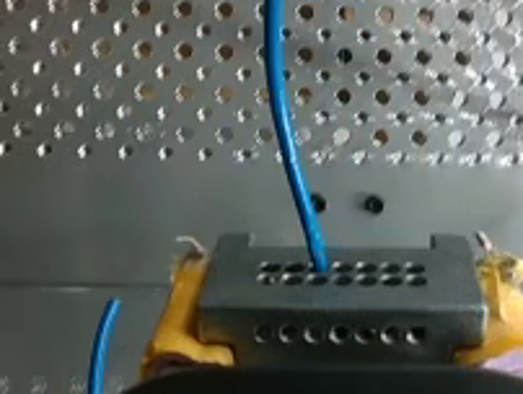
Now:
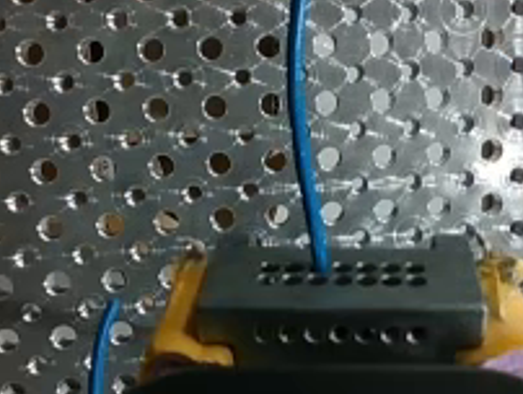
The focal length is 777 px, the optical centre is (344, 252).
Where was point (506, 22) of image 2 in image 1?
out of view
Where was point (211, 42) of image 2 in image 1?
out of view
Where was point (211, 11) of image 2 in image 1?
out of view
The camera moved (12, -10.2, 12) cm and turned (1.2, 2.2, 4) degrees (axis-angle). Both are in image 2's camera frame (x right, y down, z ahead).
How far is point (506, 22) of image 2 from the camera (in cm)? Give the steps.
Same point in image 1: out of view, so can't triangulate
Depth by eye ≈ 29.4 cm
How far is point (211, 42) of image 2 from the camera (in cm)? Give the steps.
Same point in image 1: out of view, so can't triangulate
Depth by eye ≈ 28.8 cm
